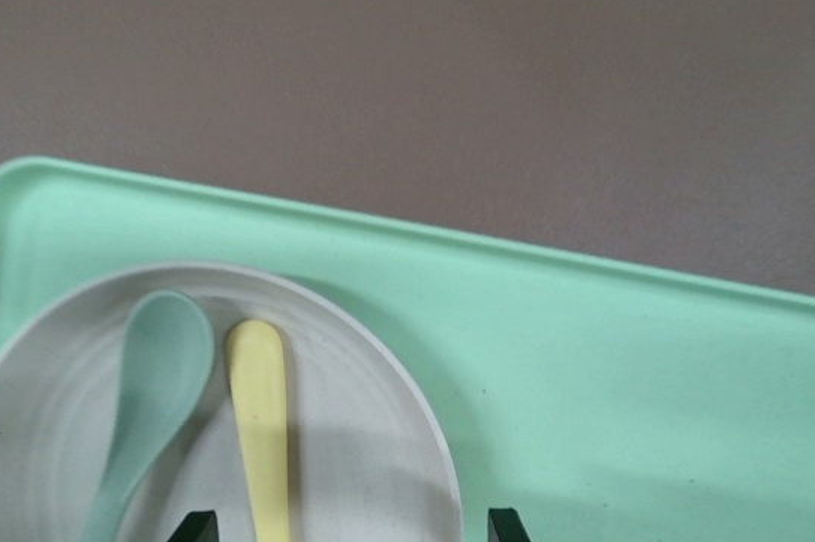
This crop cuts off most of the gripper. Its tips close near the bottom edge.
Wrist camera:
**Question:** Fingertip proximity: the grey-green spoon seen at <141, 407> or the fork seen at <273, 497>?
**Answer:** The fork

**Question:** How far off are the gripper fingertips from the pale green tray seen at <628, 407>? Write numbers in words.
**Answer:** Twelve centimetres

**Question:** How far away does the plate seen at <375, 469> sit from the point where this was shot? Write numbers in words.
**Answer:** Twenty-three centimetres

